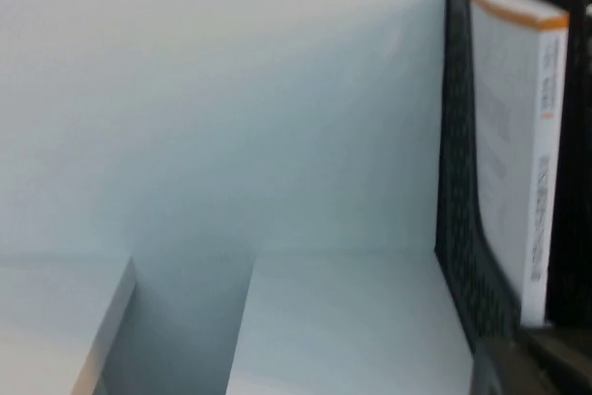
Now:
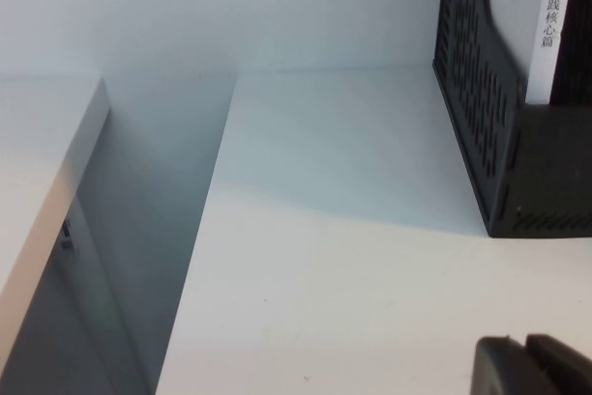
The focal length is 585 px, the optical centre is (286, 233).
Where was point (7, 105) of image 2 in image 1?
[45, 285]
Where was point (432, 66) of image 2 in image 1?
[434, 252]
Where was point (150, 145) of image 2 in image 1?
[171, 316]
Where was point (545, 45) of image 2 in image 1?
[533, 278]
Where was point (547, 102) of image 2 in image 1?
[540, 322]
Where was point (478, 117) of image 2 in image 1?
[479, 319]
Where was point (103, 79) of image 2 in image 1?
[131, 259]
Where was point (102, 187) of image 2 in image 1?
[122, 354]
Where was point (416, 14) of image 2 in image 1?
[417, 208]
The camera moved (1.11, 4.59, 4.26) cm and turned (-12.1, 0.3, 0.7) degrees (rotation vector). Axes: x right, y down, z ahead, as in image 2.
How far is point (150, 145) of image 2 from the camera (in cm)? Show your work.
Same point in image 1: (171, 316)
Lens distortion: small
With the camera's turn undone = (171, 316) rotated by (12.1, -0.3, -0.7) degrees = (169, 193)
Shift in y = 193 - 145 = 48 px
Pixels from centre = 193 - 233 = -40 px
Depth = (focal length * move down - pixels from centre * move ahead) / shift = (585 * 4.59 - (-40) * 4.26) / 48 = (2685.15 - (-170.4)) / 48 = 2855.55 / 48 = 59.5 cm
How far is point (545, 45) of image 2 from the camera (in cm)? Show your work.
Same point in image 1: (533, 278)
Lens distortion: small
With the camera's turn undone = (533, 278) rotated by (12.1, -0.3, -0.7) degrees = (531, 151)
Shift in y = 151 - 45 = 106 px
Pixels from centre = 151 - 233 = -82 px
Depth = (focal length * move down - pixels from centre * move ahead) / shift = (585 * 4.59 - (-82) * 4.26) / 106 = (2685.15 - (-349.32)) / 106 = 3034.47 / 106 = 28.6 cm
